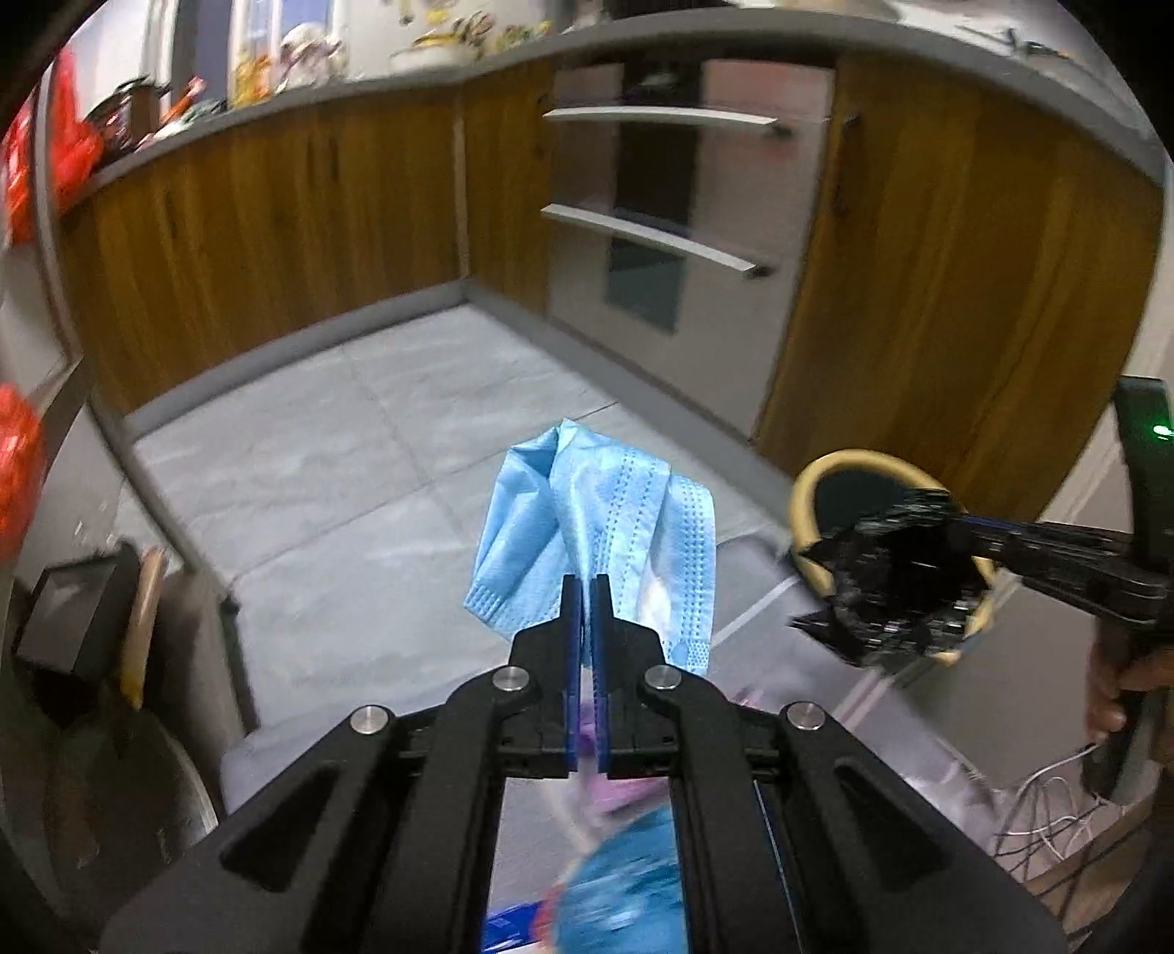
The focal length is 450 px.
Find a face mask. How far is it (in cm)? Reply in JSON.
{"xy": [588, 507], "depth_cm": 13.8}
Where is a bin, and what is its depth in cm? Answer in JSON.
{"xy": [808, 507], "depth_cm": 39.6}
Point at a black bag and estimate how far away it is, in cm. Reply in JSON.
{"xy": [903, 588], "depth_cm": 20.4}
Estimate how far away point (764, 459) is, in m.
0.704
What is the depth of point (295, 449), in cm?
84.5
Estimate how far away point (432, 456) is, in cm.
83.7
